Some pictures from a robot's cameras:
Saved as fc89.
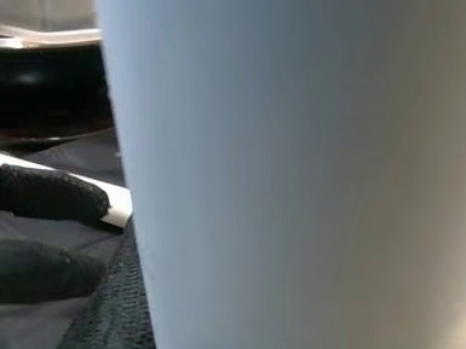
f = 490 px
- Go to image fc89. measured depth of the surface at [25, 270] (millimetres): 181
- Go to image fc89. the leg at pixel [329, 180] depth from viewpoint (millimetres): 44
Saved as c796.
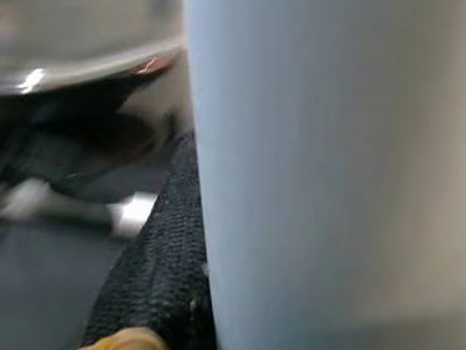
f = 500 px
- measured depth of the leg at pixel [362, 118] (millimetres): 51
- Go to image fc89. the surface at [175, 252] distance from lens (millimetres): 55
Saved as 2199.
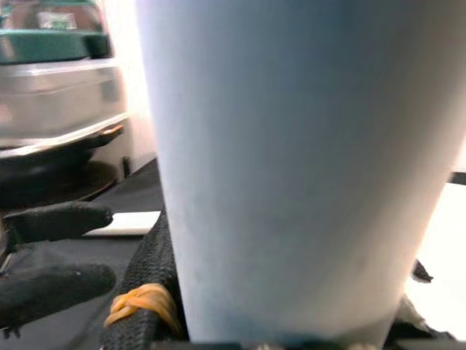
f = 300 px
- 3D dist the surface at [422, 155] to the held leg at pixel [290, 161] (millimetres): 20
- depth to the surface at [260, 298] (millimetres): 56
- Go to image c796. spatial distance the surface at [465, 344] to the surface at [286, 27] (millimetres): 44
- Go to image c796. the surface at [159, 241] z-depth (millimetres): 66
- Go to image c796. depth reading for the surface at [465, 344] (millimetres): 61
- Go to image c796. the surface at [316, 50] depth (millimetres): 49
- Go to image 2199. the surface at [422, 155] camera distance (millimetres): 44
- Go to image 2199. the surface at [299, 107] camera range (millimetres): 39
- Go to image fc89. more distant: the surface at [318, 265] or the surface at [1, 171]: surface at [1, 171]
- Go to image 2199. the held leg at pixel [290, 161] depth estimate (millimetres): 43
